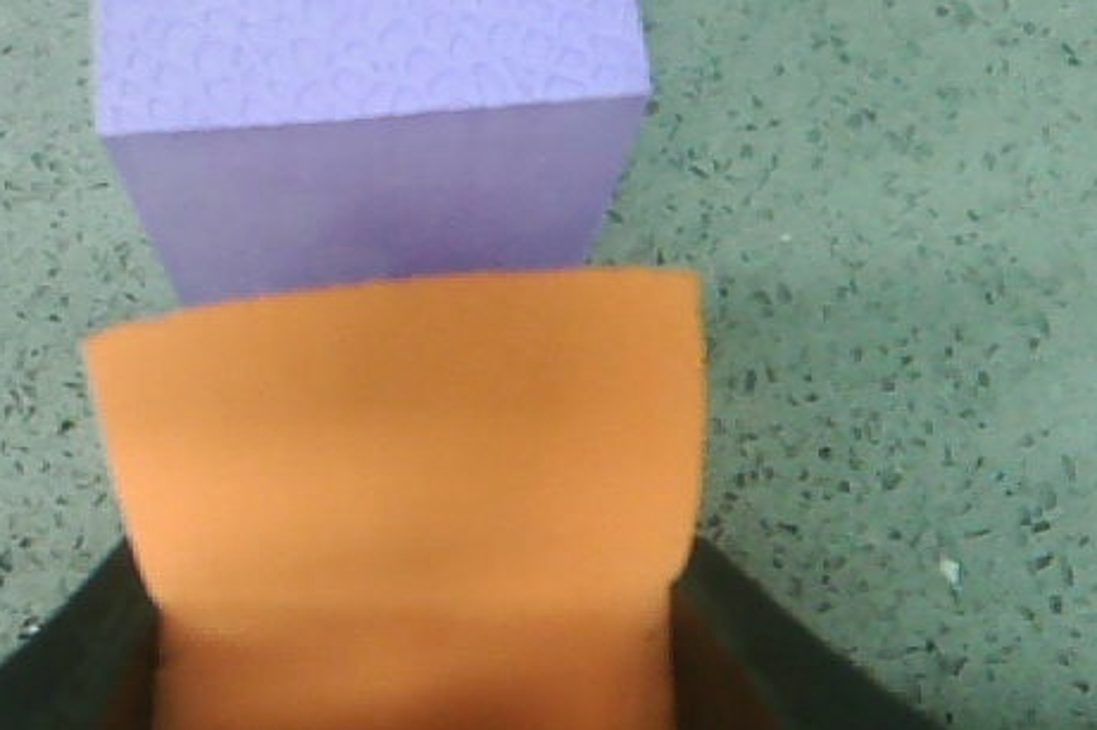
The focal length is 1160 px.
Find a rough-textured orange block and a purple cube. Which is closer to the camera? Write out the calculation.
Rough-textured orange block: pixel (408, 495), depth ~ 10.1 cm
Purple cube: pixel (372, 65), depth ~ 12.6 cm
Comparison: 10.1 < 12.6
Closer to the camera: rough-textured orange block
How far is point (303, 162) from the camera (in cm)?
13.2
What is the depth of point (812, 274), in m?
0.18
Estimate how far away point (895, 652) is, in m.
0.16
